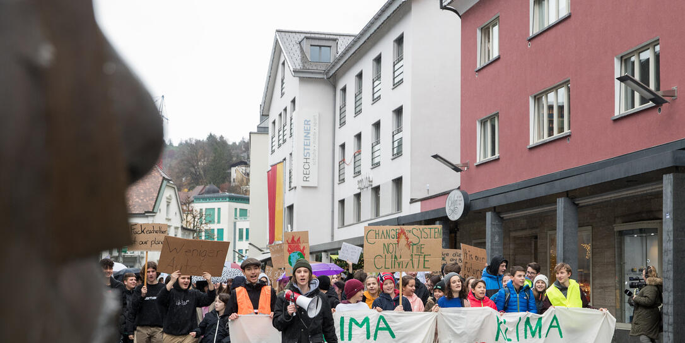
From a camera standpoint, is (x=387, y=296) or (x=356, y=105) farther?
(x=356, y=105)

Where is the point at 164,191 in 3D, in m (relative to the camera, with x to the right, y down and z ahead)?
(-15.16, 1.67, 72.12)

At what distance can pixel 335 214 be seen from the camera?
156ft

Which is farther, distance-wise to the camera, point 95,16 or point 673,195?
point 673,195

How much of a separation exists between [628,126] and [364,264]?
24.3 feet

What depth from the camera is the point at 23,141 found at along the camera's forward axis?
1626 millimetres

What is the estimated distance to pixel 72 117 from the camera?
1.75m

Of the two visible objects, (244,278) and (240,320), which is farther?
(244,278)

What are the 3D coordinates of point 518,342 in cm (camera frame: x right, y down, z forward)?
(264, 255, 1267)

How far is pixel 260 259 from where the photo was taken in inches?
2469

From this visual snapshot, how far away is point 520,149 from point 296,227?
90.3 feet

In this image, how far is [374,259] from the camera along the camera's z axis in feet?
46.6

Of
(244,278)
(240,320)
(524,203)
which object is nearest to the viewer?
(240,320)

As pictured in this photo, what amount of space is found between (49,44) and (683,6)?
54.8 feet

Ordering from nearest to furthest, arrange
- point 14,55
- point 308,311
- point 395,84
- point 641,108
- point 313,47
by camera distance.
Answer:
1. point 14,55
2. point 308,311
3. point 641,108
4. point 395,84
5. point 313,47

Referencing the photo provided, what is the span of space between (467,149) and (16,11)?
2589cm

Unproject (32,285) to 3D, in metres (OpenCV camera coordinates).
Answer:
(-0.62, 0.23, 1.70)

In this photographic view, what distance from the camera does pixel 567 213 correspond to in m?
20.1

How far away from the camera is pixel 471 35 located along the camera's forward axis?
27188mm

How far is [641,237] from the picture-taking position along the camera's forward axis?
1989 centimetres

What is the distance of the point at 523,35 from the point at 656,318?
34.4ft

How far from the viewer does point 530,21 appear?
2312cm

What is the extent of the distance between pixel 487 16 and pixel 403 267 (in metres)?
13.8
